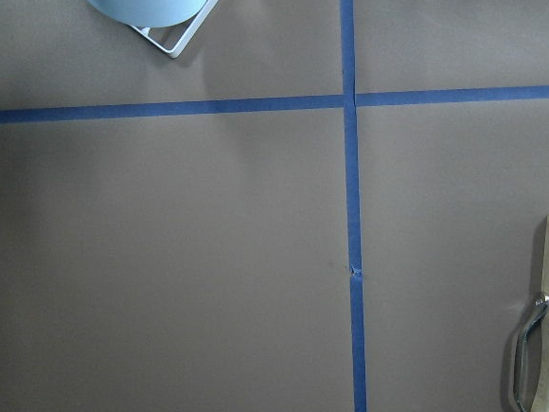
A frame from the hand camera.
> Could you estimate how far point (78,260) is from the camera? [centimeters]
Approx. 34.5 cm
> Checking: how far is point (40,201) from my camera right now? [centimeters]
Approx. 34.3 cm
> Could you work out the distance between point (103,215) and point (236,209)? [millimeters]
Approx. 103 mm
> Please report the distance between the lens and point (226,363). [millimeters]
Approx. 350 mm
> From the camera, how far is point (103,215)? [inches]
Approx. 13.5 in
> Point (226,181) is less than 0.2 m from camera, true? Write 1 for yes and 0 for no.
0
